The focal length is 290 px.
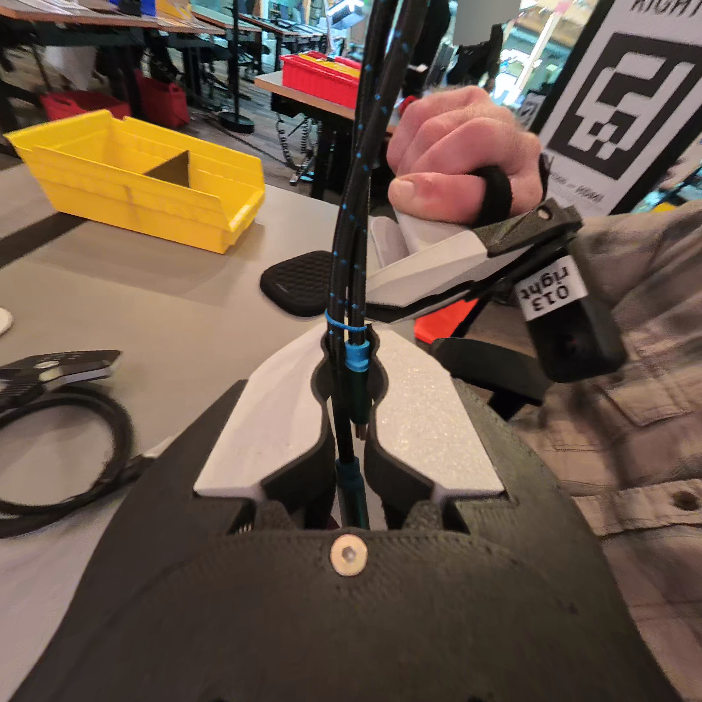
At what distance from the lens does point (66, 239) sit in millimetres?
444

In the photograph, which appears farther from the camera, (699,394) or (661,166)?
(661,166)

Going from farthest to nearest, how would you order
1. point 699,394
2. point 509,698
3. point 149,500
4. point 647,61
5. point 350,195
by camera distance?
point 647,61, point 699,394, point 350,195, point 149,500, point 509,698

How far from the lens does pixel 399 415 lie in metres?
0.080

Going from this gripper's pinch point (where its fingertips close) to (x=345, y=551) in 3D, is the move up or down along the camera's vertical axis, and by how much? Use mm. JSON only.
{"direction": "down", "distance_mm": 45}

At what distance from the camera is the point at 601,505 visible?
23.0cm

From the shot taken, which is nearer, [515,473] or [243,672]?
[243,672]

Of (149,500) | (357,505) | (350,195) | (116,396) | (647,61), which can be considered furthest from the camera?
(647,61)

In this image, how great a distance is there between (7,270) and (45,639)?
1.390 feet

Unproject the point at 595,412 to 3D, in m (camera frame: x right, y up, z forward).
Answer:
(0.237, -0.060, 0.285)

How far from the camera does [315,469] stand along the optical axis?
7.0 cm

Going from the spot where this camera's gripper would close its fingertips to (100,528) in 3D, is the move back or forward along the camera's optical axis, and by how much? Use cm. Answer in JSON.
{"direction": "forward", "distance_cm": 9.6}

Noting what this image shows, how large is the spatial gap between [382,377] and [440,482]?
3.8 cm

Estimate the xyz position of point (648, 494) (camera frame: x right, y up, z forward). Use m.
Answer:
(0.219, -0.105, 0.216)

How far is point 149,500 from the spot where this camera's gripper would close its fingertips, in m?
0.101

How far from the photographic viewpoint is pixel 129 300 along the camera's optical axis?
0.399m

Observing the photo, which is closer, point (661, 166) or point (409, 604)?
point (409, 604)

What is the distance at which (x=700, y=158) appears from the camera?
1857 mm

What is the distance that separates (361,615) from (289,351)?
7.7 cm

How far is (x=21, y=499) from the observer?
238mm

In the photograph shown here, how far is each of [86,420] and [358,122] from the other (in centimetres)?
35.5

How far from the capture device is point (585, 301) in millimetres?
179

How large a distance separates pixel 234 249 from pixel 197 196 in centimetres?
11.3

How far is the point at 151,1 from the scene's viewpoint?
2.310 metres

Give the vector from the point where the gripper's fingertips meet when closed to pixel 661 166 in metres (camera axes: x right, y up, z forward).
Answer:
(0.449, 0.255, 0.283)

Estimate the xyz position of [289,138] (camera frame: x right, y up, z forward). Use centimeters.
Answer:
(-74.3, 257.0, 355.3)

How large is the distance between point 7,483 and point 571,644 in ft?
1.242
